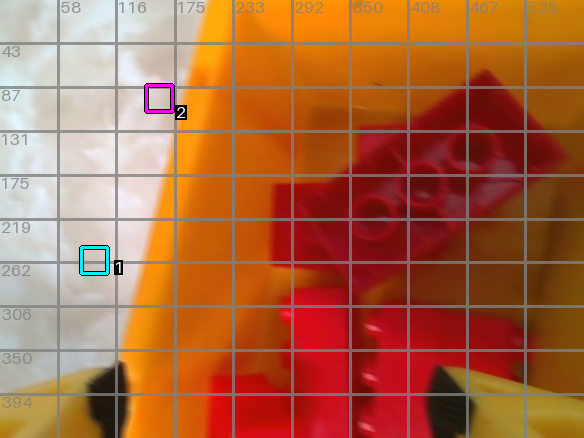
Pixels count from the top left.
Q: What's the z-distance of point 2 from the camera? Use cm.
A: 22.2 cm
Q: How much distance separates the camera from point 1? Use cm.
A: 22.0 cm
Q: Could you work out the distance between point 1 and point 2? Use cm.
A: 9.0 cm
